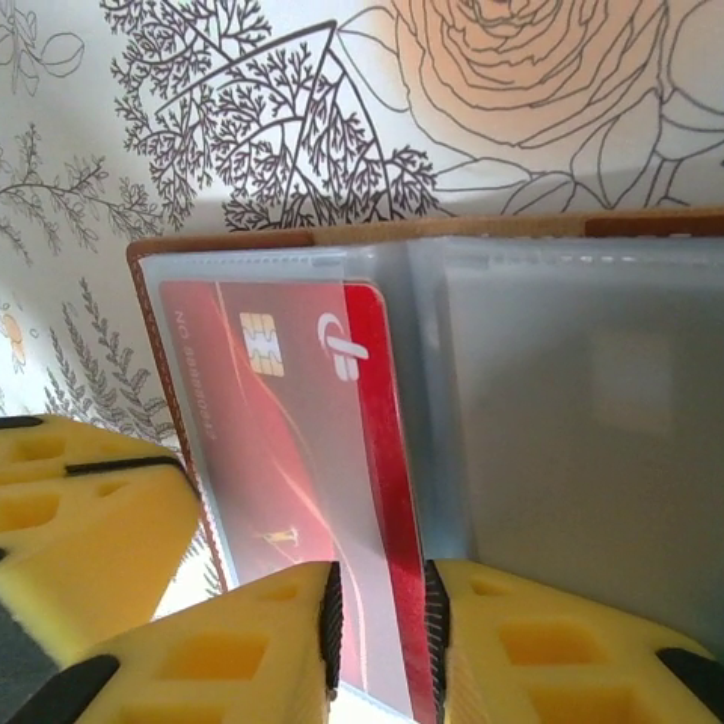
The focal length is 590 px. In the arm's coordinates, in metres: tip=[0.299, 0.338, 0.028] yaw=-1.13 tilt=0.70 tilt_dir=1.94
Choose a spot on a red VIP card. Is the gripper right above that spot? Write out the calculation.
Red VIP card: at (284, 361)
Where the gripper would land: (396, 575)
Error right in the picture ≈ -0.021 m
Error up in the picture ≈ 0.032 m
Picture right, in the arm's axes = (cos(yaw), sin(yaw)) = (cos(-1.13), sin(-1.13)) = (0.427, -0.904)
Picture up, in the arm's axes = (-sin(yaw), cos(yaw)) = (0.904, 0.427)
Move = error right × picture right + error up × picture up = -0.021 × (0.427, -0.904) + 0.032 × (0.904, 0.427) = (0.020, 0.033) m
Target = tip + move = (0.299, 0.338) + (0.020, 0.033) = (0.319, 0.371) m
Distance to move = √(0.020² + 0.033²) = 0.039 m
Lined up (within 0.02 m)? 0.039 ≥ 0.02, so no
